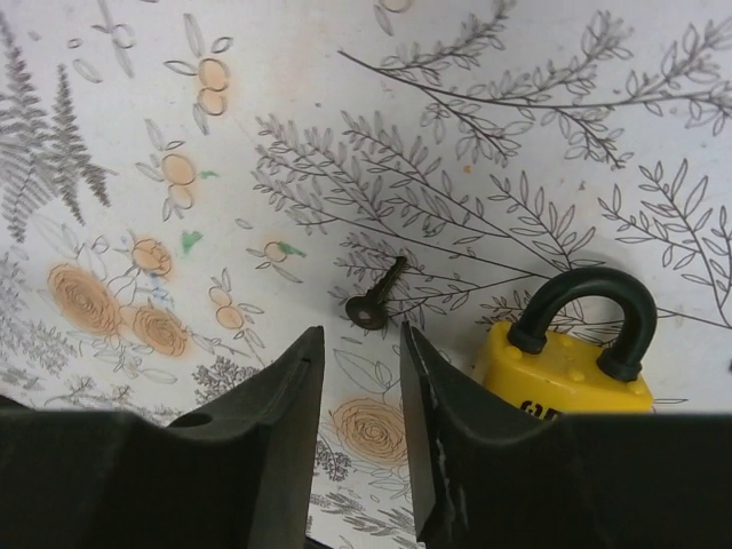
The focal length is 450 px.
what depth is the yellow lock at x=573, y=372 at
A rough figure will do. approximately 12 centimeters
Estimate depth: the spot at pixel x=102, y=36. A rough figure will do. approximately 14 centimeters
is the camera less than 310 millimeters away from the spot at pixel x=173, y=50 yes
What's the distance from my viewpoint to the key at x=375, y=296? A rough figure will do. approximately 15 centimeters
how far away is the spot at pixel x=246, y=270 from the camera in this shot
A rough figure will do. approximately 17 centimeters
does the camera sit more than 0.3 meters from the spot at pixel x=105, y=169 no
